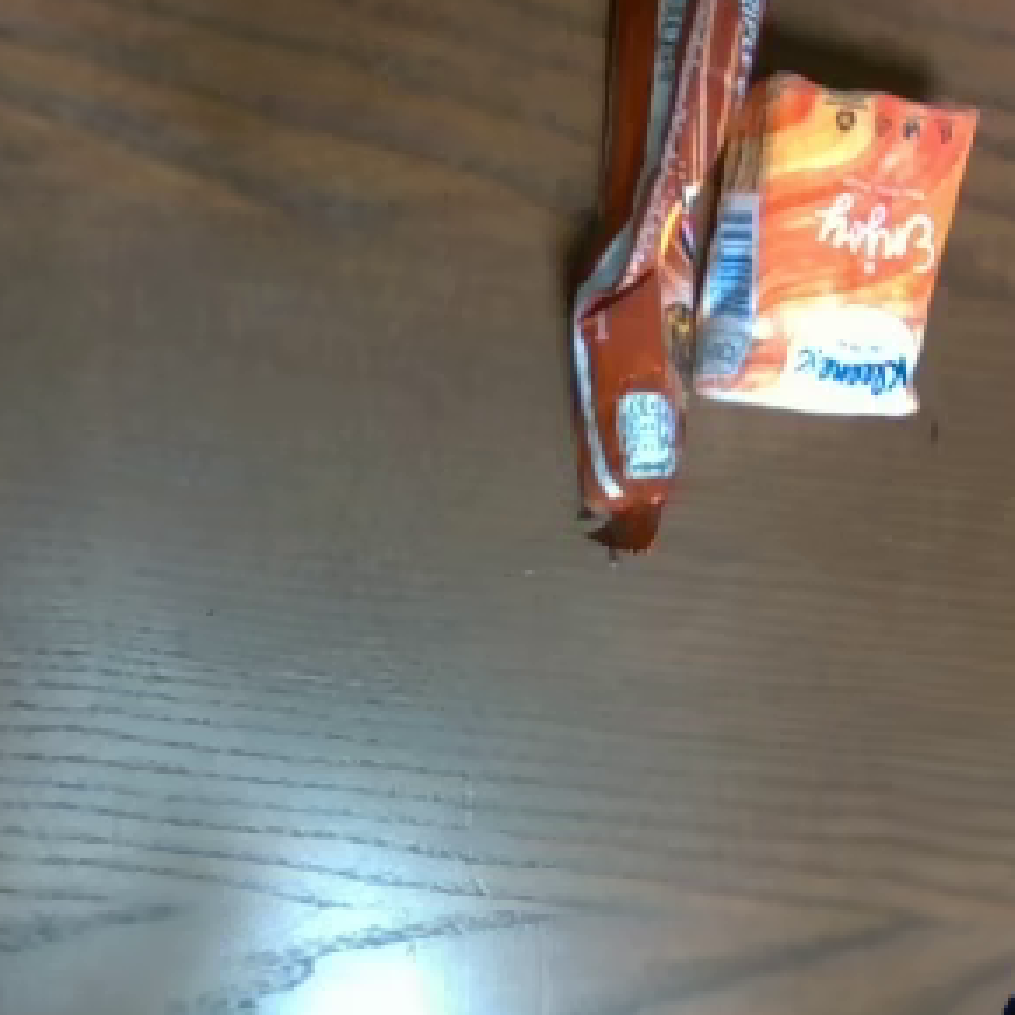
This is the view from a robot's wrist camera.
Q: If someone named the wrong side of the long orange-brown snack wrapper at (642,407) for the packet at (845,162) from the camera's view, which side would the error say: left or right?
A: left
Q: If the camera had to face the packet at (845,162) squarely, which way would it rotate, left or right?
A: right
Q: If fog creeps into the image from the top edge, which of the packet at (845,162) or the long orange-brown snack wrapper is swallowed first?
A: the packet
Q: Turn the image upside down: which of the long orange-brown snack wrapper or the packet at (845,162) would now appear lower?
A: the packet
